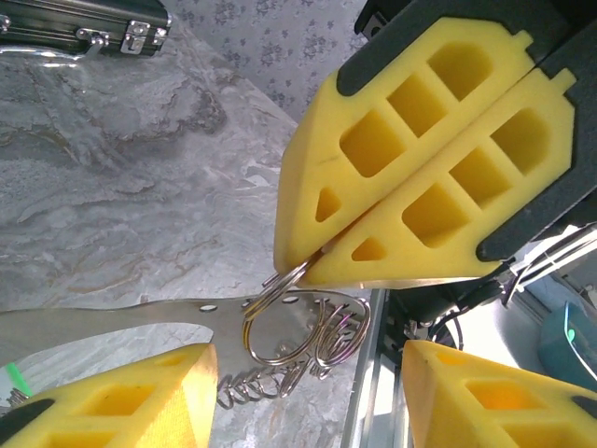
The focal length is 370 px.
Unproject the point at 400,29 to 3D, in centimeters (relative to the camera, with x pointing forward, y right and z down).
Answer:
(7.1, 1.9, -3.8)

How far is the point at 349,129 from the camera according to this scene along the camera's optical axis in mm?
72

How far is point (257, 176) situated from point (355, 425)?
300mm

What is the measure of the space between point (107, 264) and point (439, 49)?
0.904ft

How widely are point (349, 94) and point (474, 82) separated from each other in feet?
0.09

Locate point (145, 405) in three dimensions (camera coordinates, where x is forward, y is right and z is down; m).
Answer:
(0.063, -0.027, 0.031)

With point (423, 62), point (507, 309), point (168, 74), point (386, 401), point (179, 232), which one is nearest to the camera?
point (423, 62)

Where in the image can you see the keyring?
(303, 331)

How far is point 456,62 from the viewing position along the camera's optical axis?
0.07m

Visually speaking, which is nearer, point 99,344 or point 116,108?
point 99,344

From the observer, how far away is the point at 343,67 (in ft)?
0.23

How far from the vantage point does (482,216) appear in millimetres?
72

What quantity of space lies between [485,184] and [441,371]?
0.128ft

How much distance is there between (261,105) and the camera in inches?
24.02

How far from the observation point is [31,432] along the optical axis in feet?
0.18

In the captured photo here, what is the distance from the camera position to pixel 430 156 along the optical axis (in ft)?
0.23

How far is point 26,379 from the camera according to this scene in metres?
0.20

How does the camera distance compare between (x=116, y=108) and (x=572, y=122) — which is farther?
(x=116, y=108)
